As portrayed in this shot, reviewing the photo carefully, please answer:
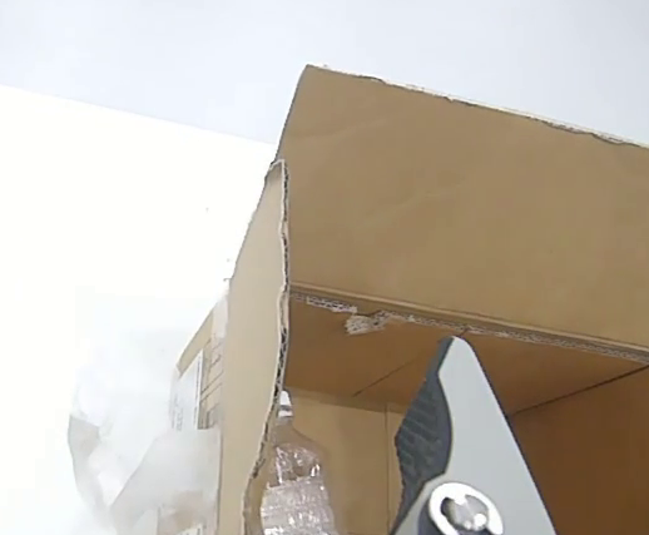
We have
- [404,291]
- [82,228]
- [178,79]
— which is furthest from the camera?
[178,79]

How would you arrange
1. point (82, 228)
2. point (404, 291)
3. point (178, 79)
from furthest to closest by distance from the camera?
point (178, 79)
point (82, 228)
point (404, 291)

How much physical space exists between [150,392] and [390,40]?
1.537 metres

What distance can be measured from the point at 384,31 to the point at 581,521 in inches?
61.01

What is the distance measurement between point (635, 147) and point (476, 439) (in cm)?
32.5

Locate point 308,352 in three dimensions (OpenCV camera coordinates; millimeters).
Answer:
(-10, 60, 439)

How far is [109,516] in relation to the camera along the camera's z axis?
40.2 centimetres

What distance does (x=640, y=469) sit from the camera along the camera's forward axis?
45.5 centimetres

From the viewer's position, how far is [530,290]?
1.350 feet

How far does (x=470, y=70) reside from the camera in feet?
6.118

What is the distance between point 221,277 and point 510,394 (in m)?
0.247

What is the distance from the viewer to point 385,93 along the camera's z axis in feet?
1.081

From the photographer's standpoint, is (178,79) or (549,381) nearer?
(549,381)

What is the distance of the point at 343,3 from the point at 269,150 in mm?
1322

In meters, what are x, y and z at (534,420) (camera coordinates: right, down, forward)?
(0.168, 0.127, 0.551)

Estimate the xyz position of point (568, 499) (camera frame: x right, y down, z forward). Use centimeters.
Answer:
(17.9, 17.4, 50.0)

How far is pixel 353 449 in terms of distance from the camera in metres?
0.510

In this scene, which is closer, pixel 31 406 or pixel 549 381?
pixel 31 406

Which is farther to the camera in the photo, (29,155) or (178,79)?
(178,79)

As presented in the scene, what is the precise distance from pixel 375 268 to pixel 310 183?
0.228 feet

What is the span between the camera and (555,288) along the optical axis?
0.416 meters

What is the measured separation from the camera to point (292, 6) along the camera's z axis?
5.547 ft

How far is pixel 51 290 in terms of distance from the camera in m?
0.456
